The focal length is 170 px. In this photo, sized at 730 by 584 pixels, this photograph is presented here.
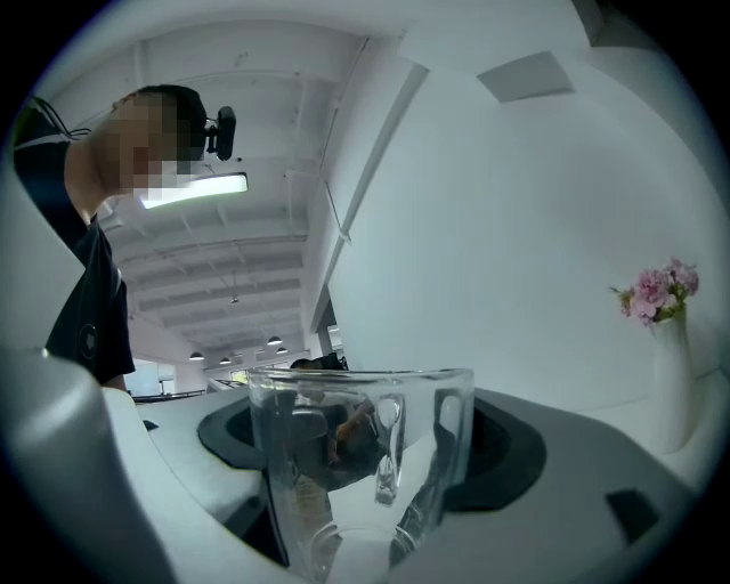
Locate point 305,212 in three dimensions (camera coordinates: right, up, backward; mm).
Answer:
(-1009, 1365, -2607)

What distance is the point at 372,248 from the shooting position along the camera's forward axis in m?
1.133

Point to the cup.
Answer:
[358, 457]

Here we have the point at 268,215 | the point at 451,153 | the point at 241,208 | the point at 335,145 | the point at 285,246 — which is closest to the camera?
the point at 451,153

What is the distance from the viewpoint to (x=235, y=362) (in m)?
5.363

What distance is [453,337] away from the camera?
2.112 feet

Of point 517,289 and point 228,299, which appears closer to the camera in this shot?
point 517,289

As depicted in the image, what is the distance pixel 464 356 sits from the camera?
1.965 ft

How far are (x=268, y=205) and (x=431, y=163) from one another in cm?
253.6

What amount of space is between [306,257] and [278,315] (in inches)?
122.55

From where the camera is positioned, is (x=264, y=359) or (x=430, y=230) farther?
(x=264, y=359)

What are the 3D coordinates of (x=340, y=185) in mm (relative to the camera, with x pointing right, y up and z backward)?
(-221, 944, -1328)

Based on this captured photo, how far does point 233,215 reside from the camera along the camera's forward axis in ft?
6.907

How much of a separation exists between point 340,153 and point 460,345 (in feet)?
5.438

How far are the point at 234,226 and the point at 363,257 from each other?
239.9 cm

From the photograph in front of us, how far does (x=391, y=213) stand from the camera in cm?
89.0

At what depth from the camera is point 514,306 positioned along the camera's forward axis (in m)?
0.419

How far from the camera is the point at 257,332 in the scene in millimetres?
5537
